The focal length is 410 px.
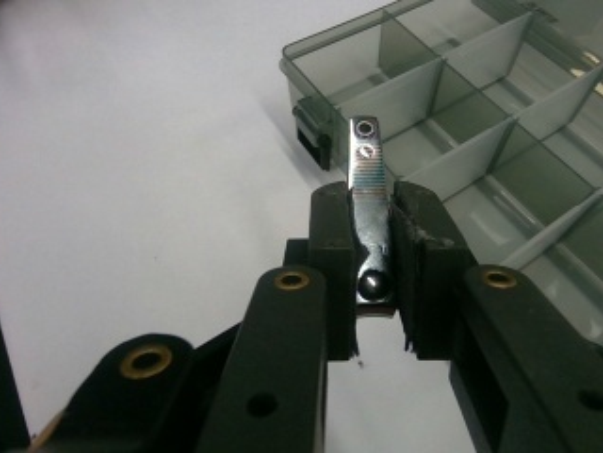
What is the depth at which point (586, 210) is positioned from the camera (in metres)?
0.159

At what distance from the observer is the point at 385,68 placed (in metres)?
0.240

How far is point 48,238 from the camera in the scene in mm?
211

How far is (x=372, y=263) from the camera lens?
0.315ft

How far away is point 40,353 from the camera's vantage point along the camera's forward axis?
18.3 centimetres

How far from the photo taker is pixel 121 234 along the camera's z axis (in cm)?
20.9

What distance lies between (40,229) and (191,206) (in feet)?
0.242

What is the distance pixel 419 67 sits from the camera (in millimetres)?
192

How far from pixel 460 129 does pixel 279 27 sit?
14.8 centimetres

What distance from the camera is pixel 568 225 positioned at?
0.161m

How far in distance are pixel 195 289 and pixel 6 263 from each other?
93 millimetres

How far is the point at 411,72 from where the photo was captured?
0.190 meters

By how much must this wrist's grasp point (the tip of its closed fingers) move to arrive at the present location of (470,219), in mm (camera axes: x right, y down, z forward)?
(63, -10, 83)

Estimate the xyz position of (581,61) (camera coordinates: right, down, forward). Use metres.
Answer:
(0.142, -0.084, 0.195)

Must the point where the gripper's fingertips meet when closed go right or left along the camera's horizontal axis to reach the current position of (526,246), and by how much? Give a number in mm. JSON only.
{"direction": "right", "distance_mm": 62}

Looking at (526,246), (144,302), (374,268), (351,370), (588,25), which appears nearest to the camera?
(374,268)

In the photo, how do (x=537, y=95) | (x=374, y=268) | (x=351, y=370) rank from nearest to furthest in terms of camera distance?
(x=374, y=268)
(x=351, y=370)
(x=537, y=95)

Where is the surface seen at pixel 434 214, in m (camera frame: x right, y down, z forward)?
(0.030, -0.003, 0.089)

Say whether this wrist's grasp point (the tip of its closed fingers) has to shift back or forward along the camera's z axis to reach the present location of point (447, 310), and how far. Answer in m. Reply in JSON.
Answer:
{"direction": "back", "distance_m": 0.032}

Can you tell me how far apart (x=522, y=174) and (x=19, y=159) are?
26.4cm

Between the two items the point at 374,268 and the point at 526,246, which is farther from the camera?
the point at 526,246

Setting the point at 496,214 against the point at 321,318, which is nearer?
the point at 321,318

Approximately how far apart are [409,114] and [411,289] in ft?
0.513

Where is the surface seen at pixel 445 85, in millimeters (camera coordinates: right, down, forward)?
(73, -71, 201)

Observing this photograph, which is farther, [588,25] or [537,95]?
[588,25]

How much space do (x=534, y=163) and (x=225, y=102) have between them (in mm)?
173

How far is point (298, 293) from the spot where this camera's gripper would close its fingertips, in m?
0.045
